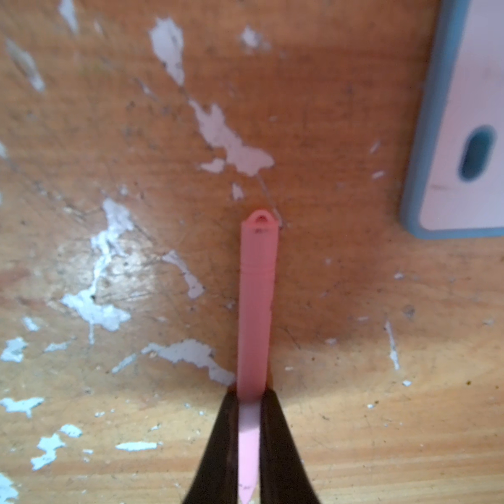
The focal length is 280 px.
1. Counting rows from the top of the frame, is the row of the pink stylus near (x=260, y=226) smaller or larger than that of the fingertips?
smaller
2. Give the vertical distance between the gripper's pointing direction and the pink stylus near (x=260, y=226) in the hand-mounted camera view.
up by 62 mm
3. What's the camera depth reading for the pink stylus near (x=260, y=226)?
66 mm
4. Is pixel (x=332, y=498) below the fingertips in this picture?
yes
